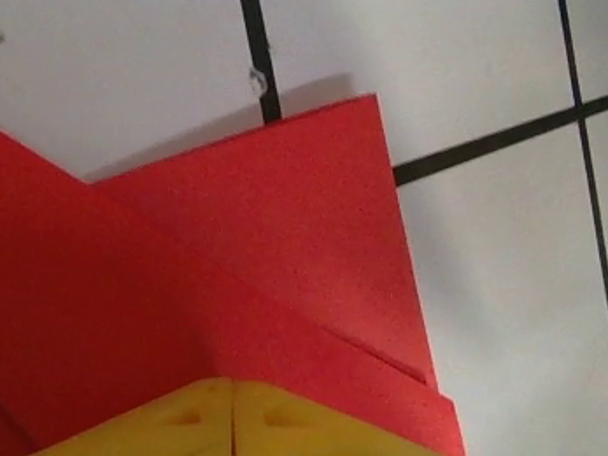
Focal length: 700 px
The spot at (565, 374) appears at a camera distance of 6.6 in.
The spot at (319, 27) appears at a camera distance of 4.5 in.
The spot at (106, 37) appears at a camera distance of 3.4 in.
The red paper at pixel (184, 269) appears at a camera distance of 3.7 in.
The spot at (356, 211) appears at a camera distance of 4.6 in.
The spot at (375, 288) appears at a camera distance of 4.7 in.
